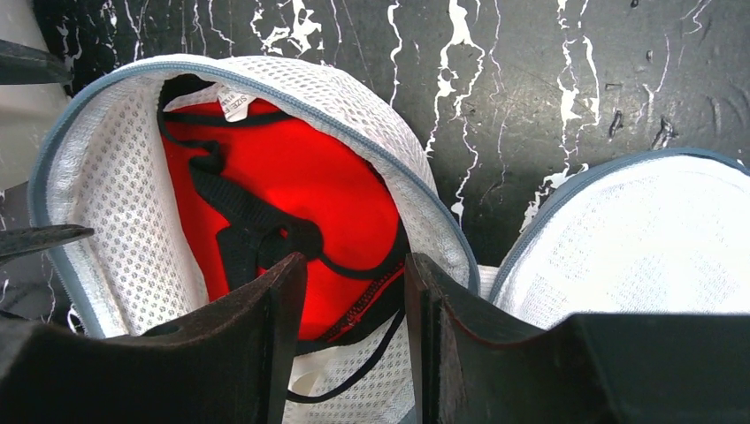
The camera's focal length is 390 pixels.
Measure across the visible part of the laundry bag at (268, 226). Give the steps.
Physical size: about 13.7 cm
Endpoints: (50, 132), (396, 282)
Size in pixels = sqrt((396 - 50)^2 + (282 - 132)^2) = 377 px
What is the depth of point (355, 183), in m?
0.16
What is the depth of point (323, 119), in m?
0.12
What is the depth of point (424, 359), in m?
0.11
